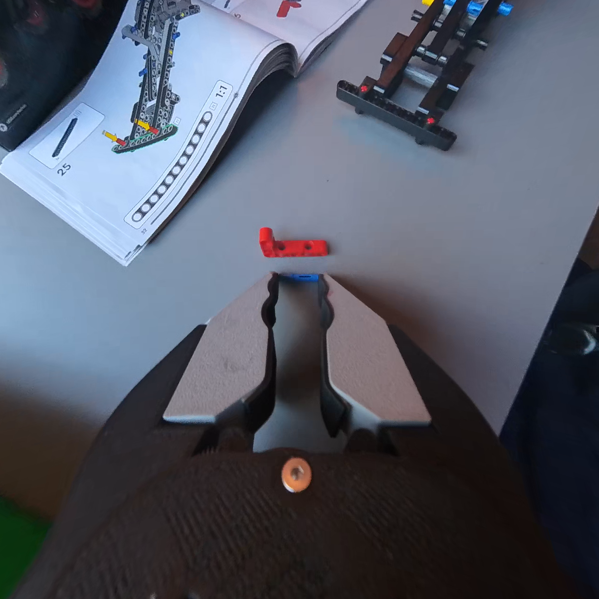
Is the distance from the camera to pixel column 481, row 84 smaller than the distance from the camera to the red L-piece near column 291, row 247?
No.

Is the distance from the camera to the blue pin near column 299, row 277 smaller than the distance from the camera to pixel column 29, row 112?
Yes.

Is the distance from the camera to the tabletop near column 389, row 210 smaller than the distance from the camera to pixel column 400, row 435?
No.

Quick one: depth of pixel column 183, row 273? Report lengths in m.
Pixel column 183, row 273 sits about 0.158 m away.

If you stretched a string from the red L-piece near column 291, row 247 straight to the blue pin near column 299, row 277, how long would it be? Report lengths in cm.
1.9 cm

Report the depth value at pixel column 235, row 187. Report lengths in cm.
It's about 17.2 cm away.

